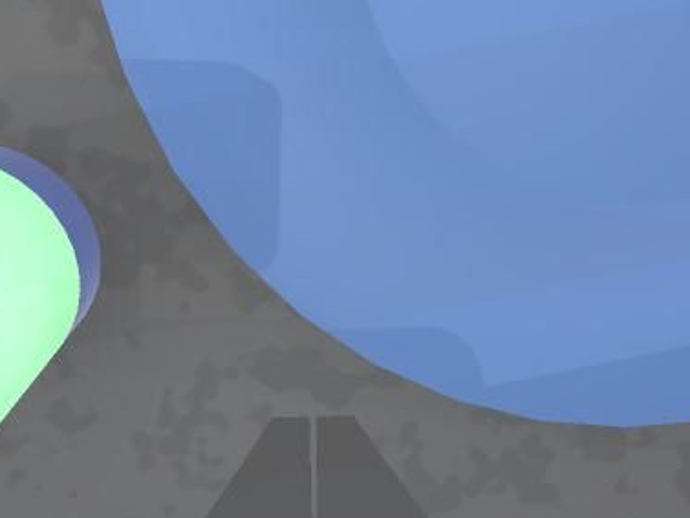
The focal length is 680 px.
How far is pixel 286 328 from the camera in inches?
6.04

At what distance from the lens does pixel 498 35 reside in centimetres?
13.3

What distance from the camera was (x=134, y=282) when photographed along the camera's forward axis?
14.8 centimetres

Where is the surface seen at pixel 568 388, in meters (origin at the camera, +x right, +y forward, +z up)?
(0.046, 0.145, -0.027)

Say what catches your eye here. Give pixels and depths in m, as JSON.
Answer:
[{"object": "plate", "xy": [535, 85], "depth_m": 0.137}]

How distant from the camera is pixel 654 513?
0.175 meters

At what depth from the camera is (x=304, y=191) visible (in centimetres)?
13.1

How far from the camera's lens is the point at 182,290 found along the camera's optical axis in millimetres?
149

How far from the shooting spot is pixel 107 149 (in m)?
0.139

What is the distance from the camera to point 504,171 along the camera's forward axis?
0.465ft

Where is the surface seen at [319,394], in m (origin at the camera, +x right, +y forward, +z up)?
(-0.006, 0.159, -0.031)
